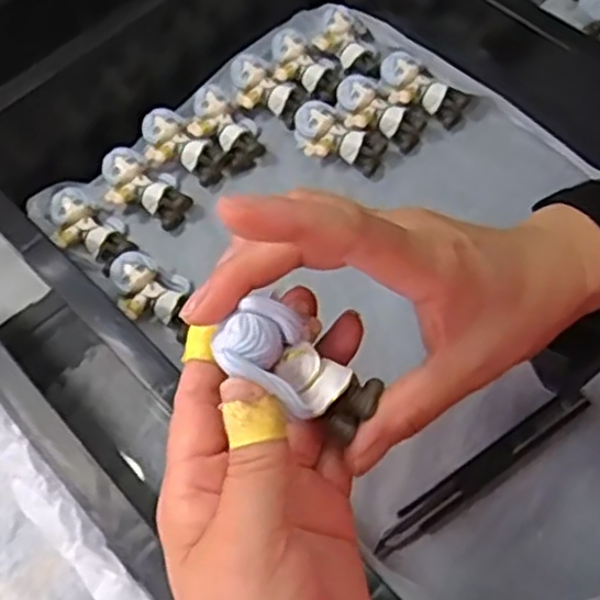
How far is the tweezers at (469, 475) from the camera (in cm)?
40.6
